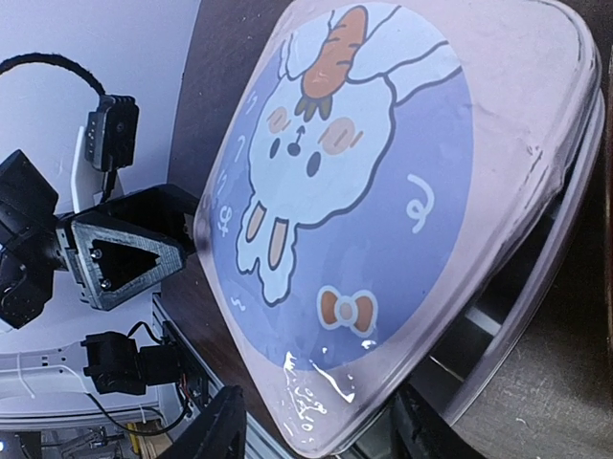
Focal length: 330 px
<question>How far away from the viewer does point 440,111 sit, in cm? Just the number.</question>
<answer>8</answer>
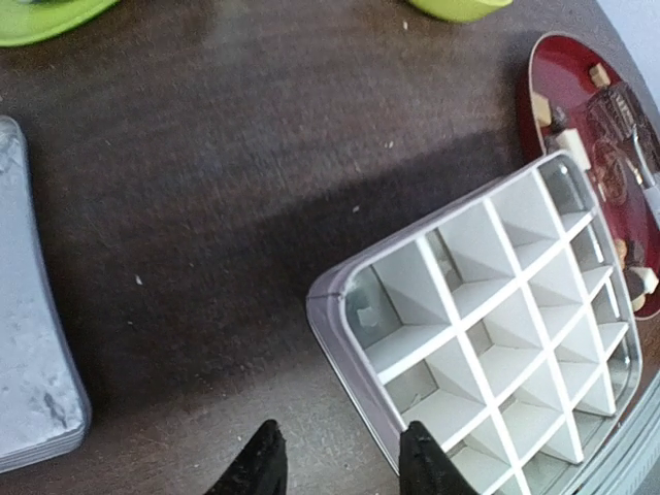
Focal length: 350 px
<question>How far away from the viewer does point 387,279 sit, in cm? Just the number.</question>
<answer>18</answer>
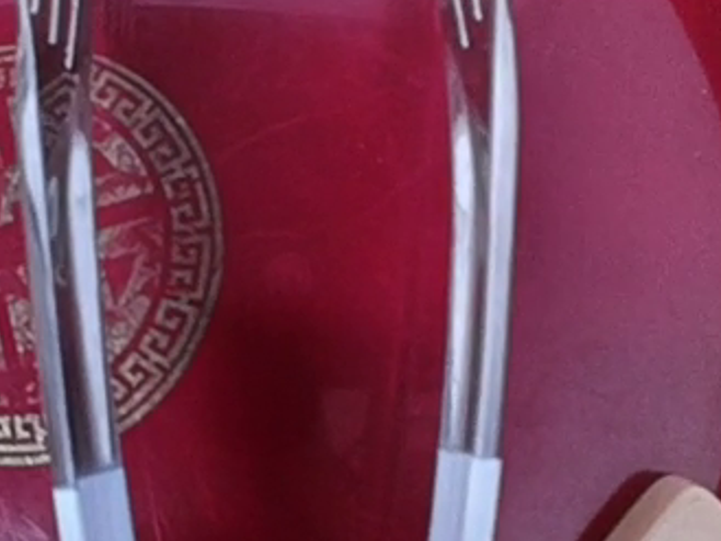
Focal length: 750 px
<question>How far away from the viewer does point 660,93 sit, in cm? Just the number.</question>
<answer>13</answer>
